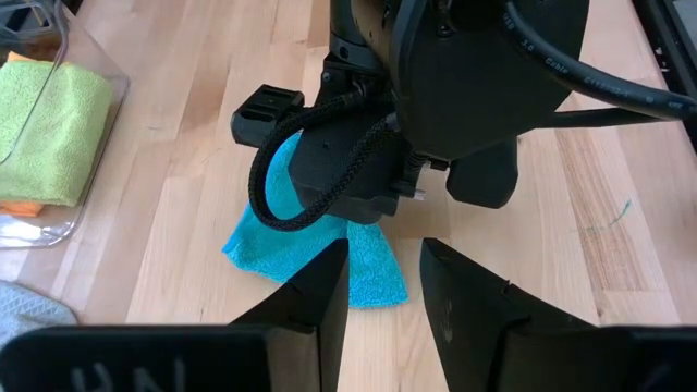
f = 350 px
Along where the gripper points, the separation between its tips and the orange towel at pixel (x=17, y=208) is 24 centimeters.
Measured from the fingertips, the lime green towel at pixel (x=47, y=152) is 42 centimeters away.
The orange towel at pixel (x=17, y=208) is positioned to the gripper's left.
